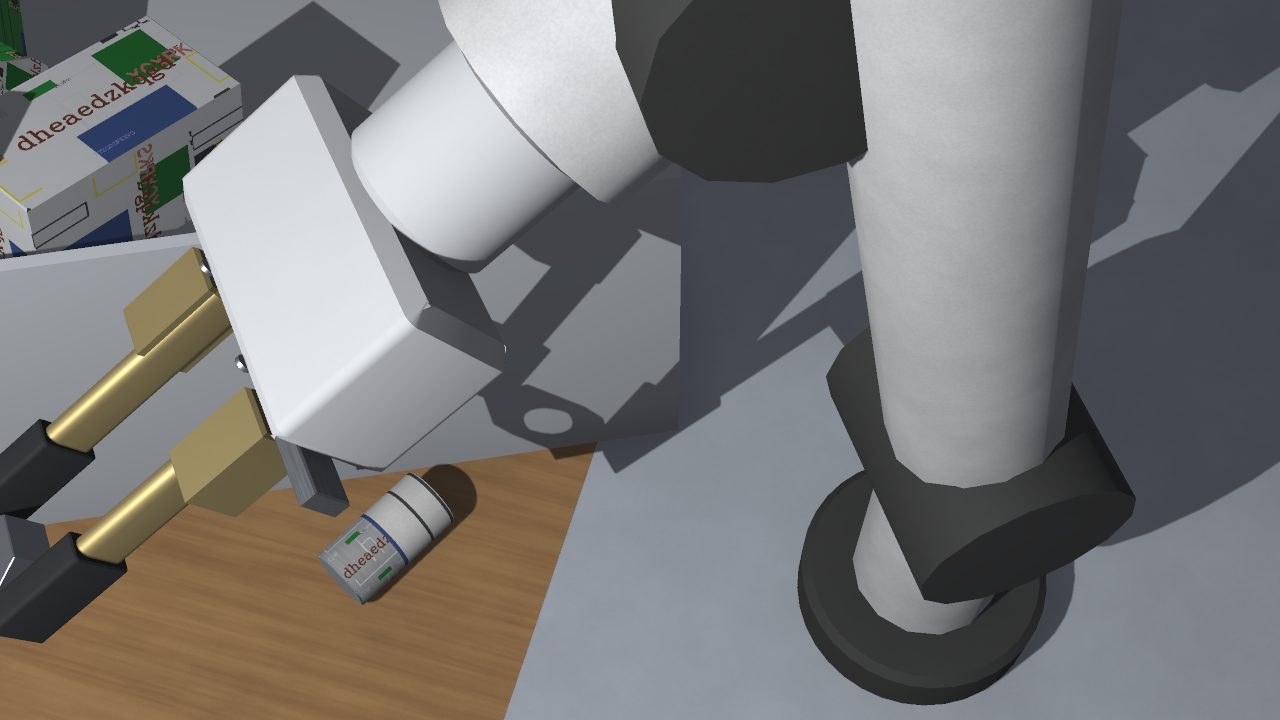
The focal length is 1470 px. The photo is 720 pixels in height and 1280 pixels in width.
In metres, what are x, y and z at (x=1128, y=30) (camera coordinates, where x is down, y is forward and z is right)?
(-0.202, 0.900, 0.300)

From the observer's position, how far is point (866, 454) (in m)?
0.574

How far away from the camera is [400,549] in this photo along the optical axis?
0.710 meters

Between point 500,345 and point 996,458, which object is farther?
point 996,458

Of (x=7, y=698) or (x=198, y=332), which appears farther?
(x=7, y=698)

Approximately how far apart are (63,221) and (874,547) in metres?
0.394

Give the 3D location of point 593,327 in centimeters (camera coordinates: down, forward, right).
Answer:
(-1.5, 66.6, -2.1)

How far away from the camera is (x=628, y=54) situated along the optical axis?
319 mm

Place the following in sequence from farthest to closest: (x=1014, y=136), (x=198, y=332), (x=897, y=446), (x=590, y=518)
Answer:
(x=590, y=518), (x=897, y=446), (x=198, y=332), (x=1014, y=136)

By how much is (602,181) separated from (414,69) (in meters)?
0.575

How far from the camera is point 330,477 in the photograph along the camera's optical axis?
362mm

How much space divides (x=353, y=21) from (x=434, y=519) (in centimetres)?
35.5

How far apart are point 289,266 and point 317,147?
0.105ft

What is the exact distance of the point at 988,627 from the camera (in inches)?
26.64

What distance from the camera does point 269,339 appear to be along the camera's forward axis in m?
0.356

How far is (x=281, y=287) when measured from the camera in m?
0.360

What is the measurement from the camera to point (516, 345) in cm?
66.9
